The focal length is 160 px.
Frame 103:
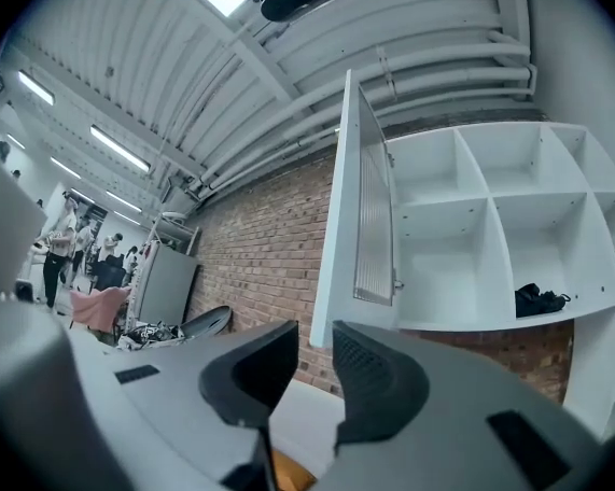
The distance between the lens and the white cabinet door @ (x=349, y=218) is 157 millimeters.
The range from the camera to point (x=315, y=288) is 835 millimeters.
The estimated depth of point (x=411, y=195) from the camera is 633 millimeters.
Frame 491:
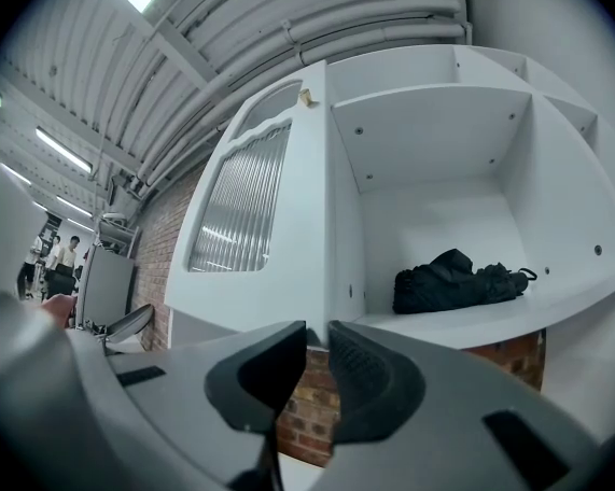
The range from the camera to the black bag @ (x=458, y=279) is 191 millimeters.
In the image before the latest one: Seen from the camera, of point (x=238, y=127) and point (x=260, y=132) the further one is point (x=238, y=127).
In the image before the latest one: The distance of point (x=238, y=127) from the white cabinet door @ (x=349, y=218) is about 2103 millimeters.
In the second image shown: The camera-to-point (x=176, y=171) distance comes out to 1566 millimeters.
